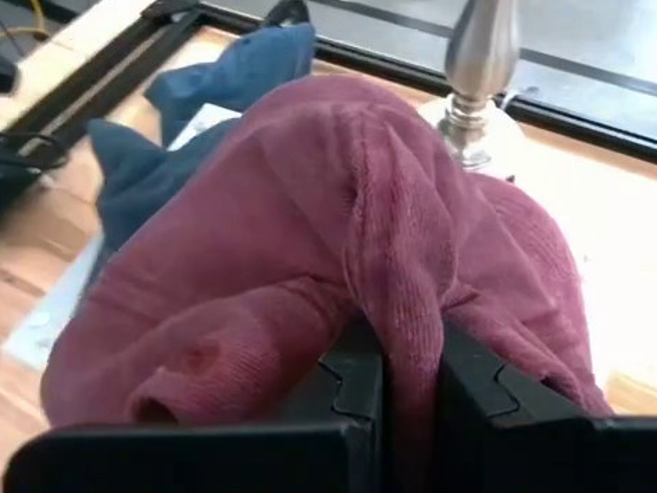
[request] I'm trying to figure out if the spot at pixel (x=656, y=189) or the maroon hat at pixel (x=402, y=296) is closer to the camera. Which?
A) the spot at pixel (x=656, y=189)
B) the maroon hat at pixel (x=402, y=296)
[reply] B) the maroon hat at pixel (x=402, y=296)
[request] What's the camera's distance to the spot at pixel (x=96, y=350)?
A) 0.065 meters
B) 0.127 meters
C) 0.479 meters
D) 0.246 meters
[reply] B) 0.127 meters
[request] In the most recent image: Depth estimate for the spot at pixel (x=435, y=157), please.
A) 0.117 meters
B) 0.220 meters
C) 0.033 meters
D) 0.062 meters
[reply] A) 0.117 meters
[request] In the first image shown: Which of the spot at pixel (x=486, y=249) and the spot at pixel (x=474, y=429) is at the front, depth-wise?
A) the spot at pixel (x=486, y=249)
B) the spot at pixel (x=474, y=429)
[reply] B) the spot at pixel (x=474, y=429)
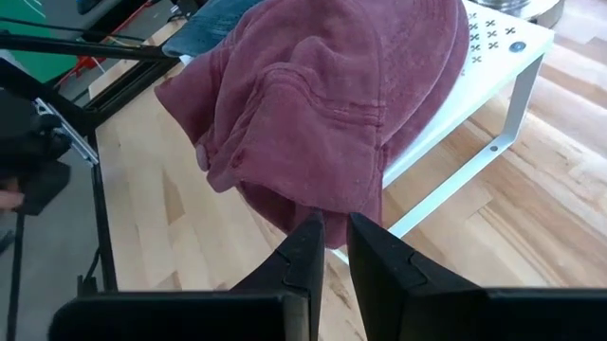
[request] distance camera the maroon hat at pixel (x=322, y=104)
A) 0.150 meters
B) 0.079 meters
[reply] A) 0.150 meters
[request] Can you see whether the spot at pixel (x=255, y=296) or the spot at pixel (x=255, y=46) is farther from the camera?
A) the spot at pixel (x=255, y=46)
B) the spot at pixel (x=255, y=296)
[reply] A) the spot at pixel (x=255, y=46)
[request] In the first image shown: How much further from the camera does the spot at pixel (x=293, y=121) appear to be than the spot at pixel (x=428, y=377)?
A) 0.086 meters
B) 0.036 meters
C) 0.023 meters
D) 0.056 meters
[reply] B) 0.036 meters
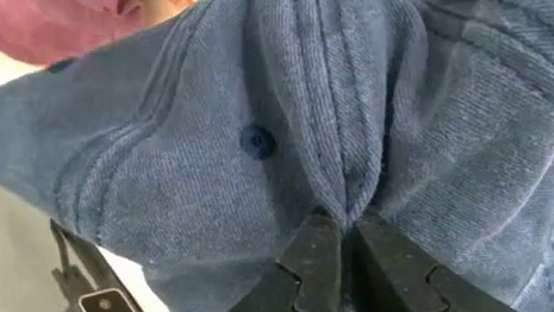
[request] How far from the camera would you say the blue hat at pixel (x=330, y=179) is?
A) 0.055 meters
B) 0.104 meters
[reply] B) 0.104 meters
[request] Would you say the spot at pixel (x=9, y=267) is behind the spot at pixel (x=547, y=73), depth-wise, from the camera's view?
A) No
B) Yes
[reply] B) Yes
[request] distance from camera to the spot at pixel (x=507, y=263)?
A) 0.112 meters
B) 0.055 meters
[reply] A) 0.112 meters
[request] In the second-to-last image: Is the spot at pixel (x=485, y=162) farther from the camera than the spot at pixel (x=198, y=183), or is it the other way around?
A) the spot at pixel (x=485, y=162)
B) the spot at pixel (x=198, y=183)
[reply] B) the spot at pixel (x=198, y=183)
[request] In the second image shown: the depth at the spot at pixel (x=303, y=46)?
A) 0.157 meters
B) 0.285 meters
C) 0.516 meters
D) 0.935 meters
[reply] A) 0.157 meters
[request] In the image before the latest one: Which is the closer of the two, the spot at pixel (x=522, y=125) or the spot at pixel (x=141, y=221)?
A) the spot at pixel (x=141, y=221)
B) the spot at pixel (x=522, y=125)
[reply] B) the spot at pixel (x=522, y=125)
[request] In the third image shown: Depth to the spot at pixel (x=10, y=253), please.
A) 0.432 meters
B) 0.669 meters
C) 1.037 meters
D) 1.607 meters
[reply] D) 1.607 meters
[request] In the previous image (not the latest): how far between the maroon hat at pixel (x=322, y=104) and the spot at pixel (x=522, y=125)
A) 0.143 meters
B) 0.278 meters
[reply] B) 0.278 meters
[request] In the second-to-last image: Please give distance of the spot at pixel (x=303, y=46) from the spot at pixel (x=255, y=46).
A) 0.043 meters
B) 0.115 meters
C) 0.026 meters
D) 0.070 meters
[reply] C) 0.026 meters
